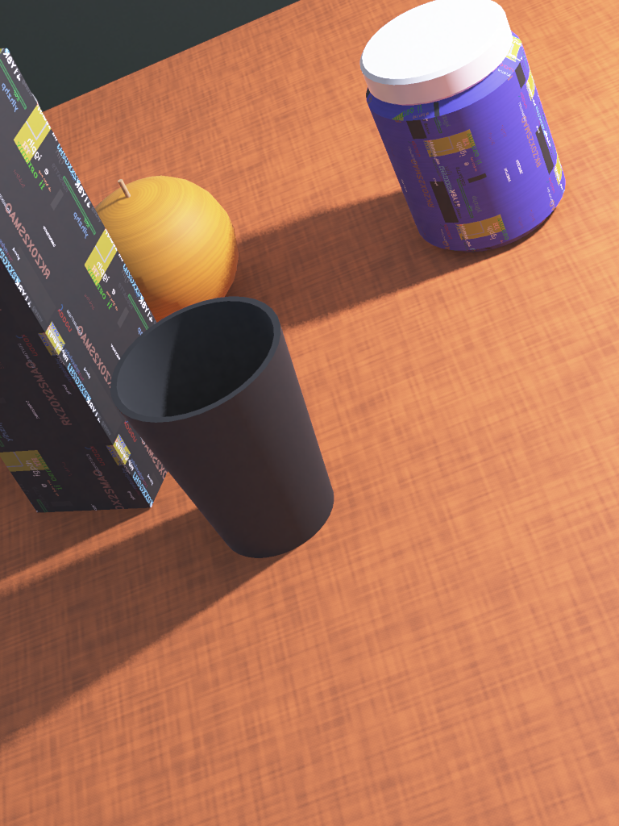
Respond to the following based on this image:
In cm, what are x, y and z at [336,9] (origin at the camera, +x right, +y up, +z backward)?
(1.8, 26.6, -108.9)

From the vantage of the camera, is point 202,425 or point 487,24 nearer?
point 202,425

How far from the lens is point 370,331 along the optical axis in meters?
0.816

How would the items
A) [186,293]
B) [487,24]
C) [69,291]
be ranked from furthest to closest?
[186,293] > [487,24] > [69,291]

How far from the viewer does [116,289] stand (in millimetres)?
761

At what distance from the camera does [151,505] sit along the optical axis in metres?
0.776

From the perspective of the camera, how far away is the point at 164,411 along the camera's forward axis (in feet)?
2.359

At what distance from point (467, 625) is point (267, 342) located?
150mm

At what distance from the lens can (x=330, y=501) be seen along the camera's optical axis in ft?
2.389

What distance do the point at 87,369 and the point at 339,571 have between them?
146 mm

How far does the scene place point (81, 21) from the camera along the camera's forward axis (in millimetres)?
1414

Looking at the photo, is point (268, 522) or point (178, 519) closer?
point (268, 522)

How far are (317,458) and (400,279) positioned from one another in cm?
15.9

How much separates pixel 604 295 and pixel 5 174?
11.04 inches

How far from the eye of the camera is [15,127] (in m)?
0.699

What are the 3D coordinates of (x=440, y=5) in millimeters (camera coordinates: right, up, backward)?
(64, 200, -810)

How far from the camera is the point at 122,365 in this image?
0.699 meters
